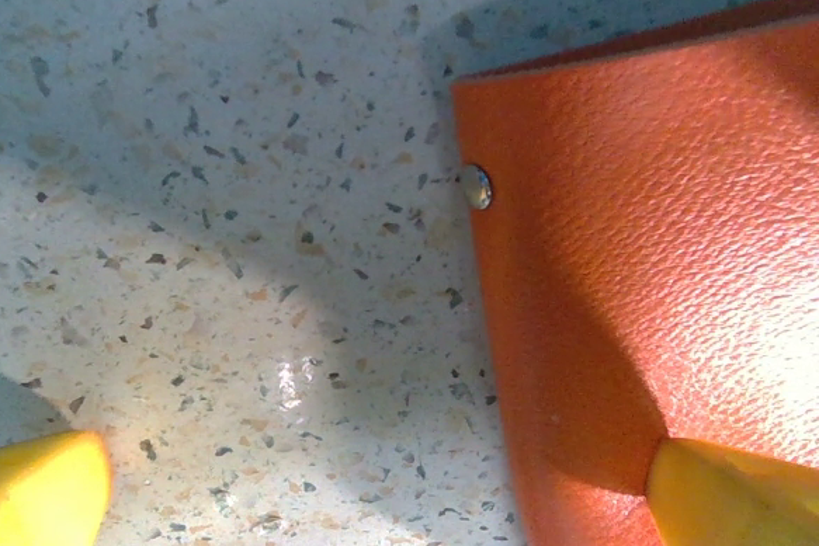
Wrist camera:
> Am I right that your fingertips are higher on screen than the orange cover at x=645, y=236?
No.
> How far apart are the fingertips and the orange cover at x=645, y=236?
5.6 cm.
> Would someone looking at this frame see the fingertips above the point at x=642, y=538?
Yes.
